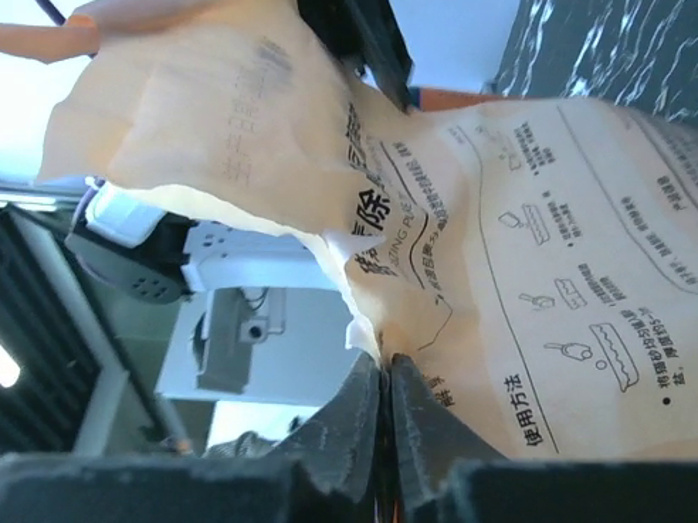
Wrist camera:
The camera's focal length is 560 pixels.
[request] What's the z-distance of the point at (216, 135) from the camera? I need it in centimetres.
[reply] 18.3 cm
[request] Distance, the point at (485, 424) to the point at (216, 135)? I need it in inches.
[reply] 4.8 in
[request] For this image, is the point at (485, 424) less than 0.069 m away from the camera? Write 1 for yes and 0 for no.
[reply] 0
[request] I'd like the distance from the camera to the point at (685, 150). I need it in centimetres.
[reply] 20.3 cm
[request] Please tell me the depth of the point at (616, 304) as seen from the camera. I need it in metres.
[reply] 0.155 m
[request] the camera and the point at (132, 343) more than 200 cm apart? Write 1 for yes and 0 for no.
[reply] 1
